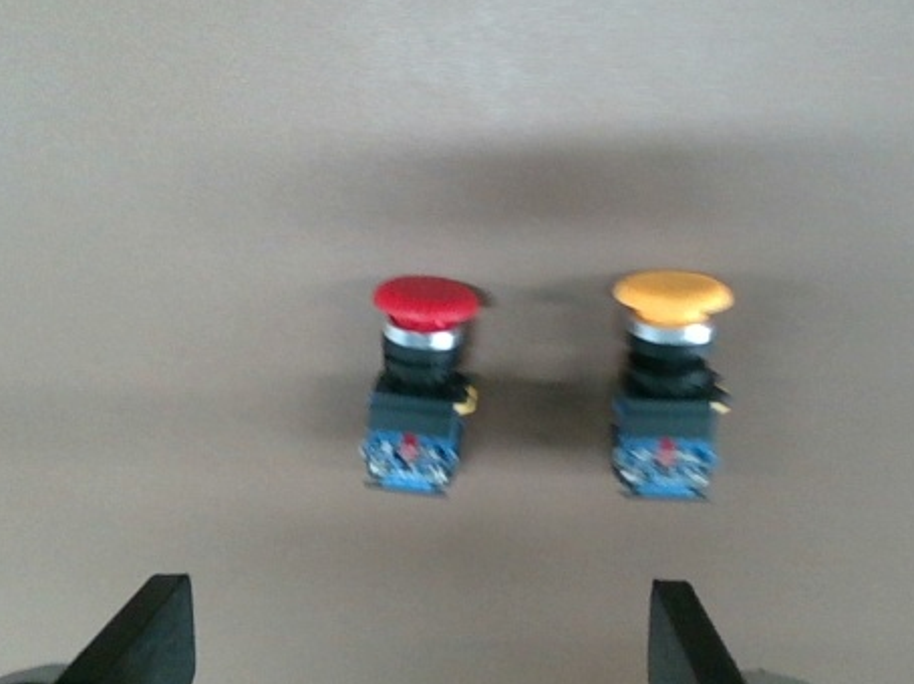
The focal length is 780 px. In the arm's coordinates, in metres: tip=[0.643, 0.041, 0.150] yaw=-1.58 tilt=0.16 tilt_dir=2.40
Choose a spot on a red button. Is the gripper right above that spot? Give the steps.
Red button: at (427, 375)
Spot straight below the gripper: (489, 377)
Offset right in the picture ≈ -0.021 m
Offset up in the picture ≈ 0.009 m
Picture right, in the arm's axes = (cos(yaw), sin(yaw)) = (cos(-1.58), sin(-1.58)) = (-0.009, -1.000)
Picture up, in the arm's axes = (-sin(yaw), cos(yaw)) = (1.000, -0.009)
Move = offset right × picture right + offset up × picture up = -0.021 × (-0.009, -1.000) + 0.009 × (1.000, -0.009) = (0.009, 0.021) m
New position = tip + move = (0.643, 0.041) + (0.009, 0.021) = (0.652, 0.062) m
Distance to move = √(0.009² + 0.021²) = 0.023 m
Lined up (within 0.02 m)? 0.023 ≥ 0.02, so no
